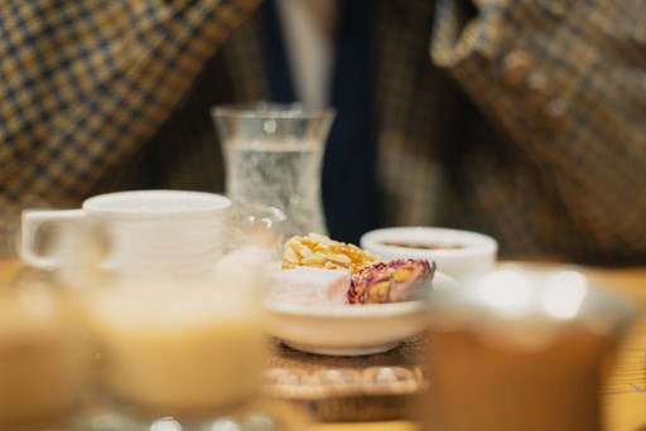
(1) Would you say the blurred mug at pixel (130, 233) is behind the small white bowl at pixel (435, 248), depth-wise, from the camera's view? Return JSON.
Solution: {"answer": false}
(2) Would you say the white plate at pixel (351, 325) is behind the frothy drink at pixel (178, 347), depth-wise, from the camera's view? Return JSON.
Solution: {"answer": true}
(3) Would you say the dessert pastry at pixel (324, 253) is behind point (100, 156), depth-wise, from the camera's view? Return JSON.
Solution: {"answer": false}
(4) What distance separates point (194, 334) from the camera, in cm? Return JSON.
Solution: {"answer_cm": 50.9}
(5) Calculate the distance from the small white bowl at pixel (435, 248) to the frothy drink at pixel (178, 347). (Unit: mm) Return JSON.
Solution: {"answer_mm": 259}
